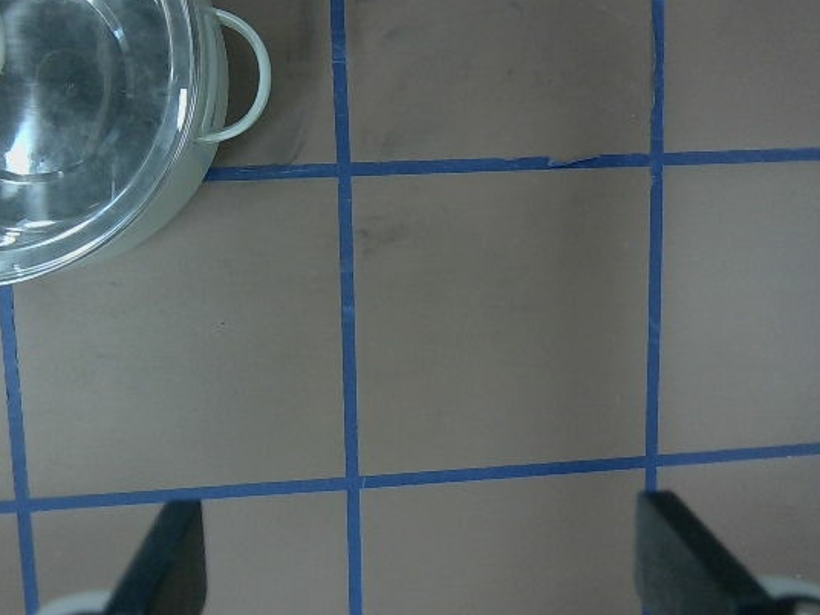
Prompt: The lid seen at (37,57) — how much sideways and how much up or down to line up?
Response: 8.0 inches left / 5.7 inches up

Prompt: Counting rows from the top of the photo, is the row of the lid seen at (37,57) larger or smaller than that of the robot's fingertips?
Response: smaller

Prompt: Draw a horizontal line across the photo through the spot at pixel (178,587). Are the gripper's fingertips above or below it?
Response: above

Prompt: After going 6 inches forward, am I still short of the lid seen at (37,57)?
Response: yes

